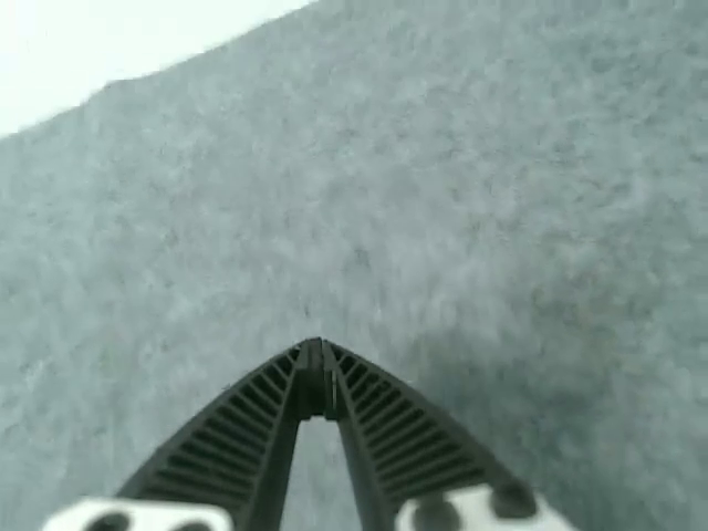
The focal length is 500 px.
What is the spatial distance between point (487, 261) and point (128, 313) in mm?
183

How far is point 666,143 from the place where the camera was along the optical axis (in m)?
0.231

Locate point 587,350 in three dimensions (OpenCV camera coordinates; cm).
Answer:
(8.8, 3.1, 18.8)

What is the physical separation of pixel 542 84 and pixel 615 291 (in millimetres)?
135

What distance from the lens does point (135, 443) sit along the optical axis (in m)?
0.217

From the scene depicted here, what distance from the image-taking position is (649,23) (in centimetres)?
28.1

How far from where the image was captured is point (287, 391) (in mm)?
111

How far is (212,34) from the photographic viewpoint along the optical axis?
15.97 inches

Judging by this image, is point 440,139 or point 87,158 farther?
point 87,158

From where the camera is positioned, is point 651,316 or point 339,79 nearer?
point 651,316

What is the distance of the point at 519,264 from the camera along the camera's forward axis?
0.216 metres

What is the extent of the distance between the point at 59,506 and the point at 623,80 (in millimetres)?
335

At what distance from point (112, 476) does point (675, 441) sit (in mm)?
215

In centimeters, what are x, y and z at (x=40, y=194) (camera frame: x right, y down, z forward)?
(-22.0, -5.1, 35.3)

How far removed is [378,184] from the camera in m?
0.268

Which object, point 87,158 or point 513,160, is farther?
point 87,158

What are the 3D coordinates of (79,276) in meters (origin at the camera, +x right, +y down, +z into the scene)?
(-0.158, 0.006, 0.290)

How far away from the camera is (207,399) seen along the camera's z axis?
21.9cm

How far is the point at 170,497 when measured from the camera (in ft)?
0.259

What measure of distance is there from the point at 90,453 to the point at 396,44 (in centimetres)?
29.7

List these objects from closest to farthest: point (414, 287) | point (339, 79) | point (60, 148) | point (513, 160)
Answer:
point (414, 287) → point (513, 160) → point (339, 79) → point (60, 148)

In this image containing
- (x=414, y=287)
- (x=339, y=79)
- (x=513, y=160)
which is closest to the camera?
(x=414, y=287)

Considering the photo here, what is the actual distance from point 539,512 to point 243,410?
59mm
